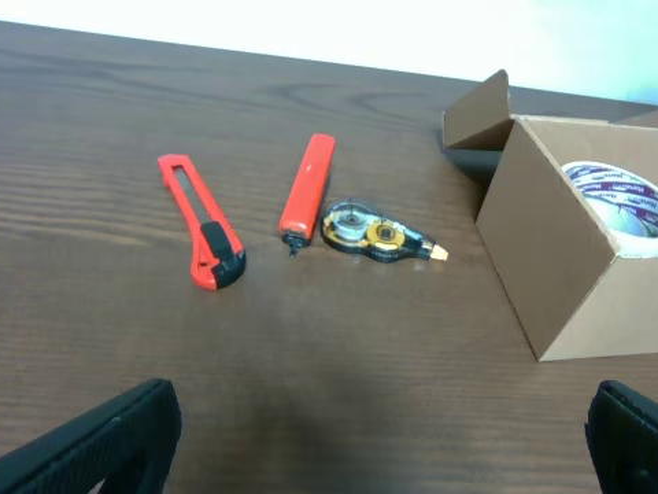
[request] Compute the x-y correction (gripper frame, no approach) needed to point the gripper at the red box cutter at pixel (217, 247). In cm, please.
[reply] 10.7 cm to the left; 5.6 cm down.
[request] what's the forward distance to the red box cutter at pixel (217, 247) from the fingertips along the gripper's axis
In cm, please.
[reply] 19.1 cm.
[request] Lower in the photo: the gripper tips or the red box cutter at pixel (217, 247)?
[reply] The gripper tips.
